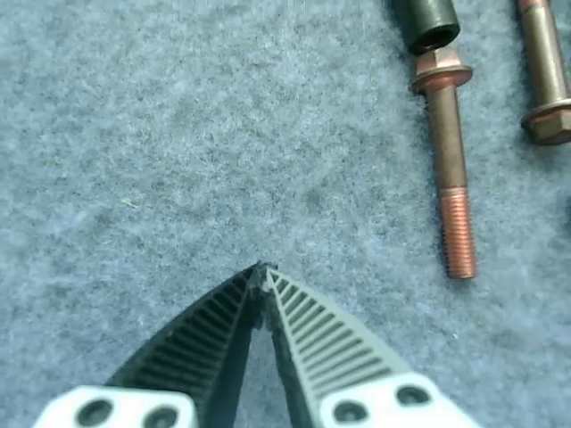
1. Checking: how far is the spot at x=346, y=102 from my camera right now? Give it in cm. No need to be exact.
~15 cm
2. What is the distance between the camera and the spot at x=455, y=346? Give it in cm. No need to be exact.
~13 cm
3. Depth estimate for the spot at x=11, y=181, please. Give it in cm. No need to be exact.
~15 cm
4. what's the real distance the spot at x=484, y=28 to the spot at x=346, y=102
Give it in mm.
~57 mm
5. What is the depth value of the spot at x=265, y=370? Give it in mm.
~136 mm
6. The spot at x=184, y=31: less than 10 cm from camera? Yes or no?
No
